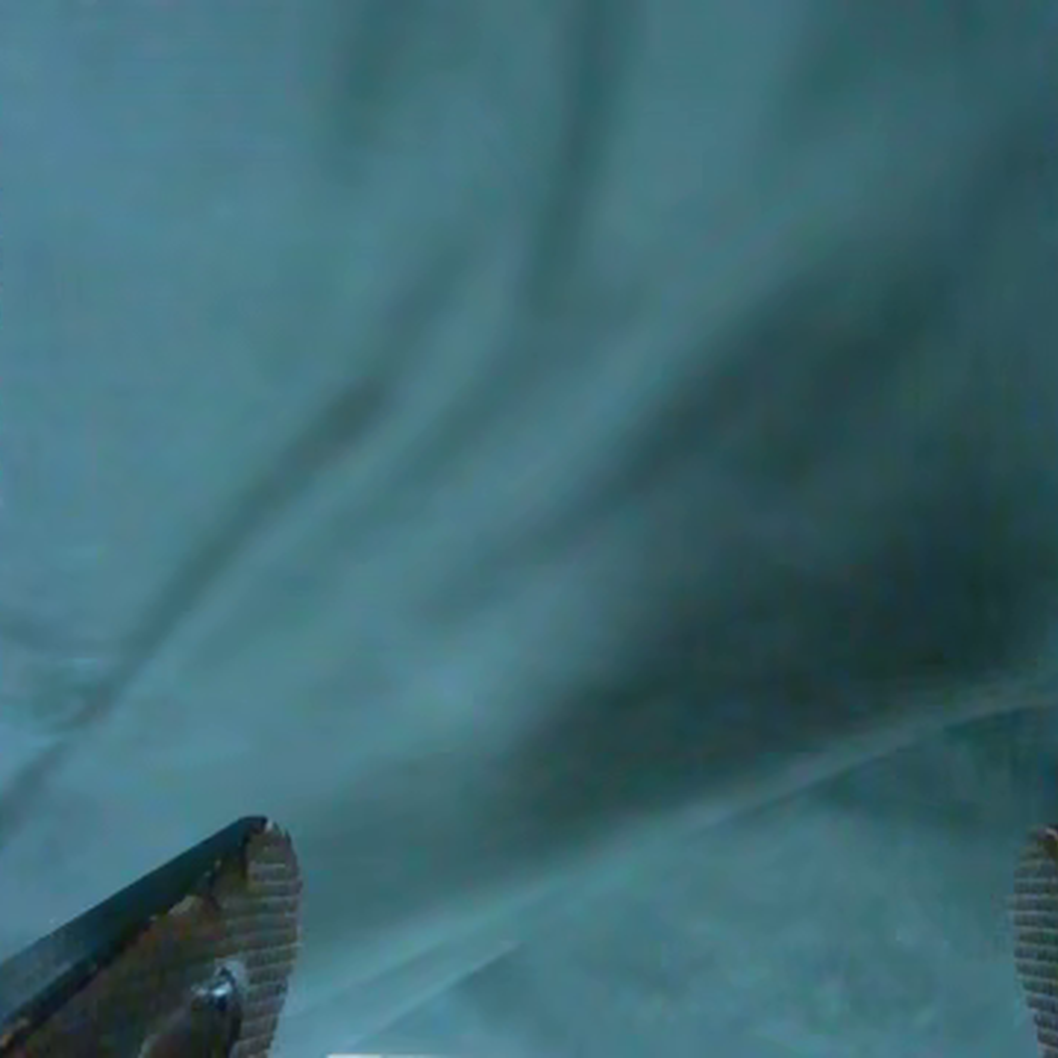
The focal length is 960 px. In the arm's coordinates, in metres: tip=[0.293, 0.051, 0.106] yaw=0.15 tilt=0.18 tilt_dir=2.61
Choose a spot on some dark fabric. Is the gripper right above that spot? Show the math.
Dark fabric: pixel (783, 442)
Where the gripper would land: (730, 522)
Error right in the image ≈ 0.010 m
Error up in the image ≈ 0.018 m
Image right, in the arm's axes = (cos(yaw), sin(yaw)) = (cos(0.15), sin(0.15)) = (0.989, 0.149)
Image up, in the arm's axes = (-sin(yaw), cos(yaw)) = (-0.149, 0.989)
Move = error right × image right + error up × image up = 0.010 × (0.989, 0.149) + 0.018 × (-0.149, 0.989) = (0.007, 0.019) m
Goal = tip + move = (0.293, 0.051) + (0.007, 0.019) = (0.300, 0.070) m
Length of the move = √(0.007² + 0.019²) = 0.02025 m
Lined up (within 0.02 m)? 0.02025 ≥ 0.02, so no
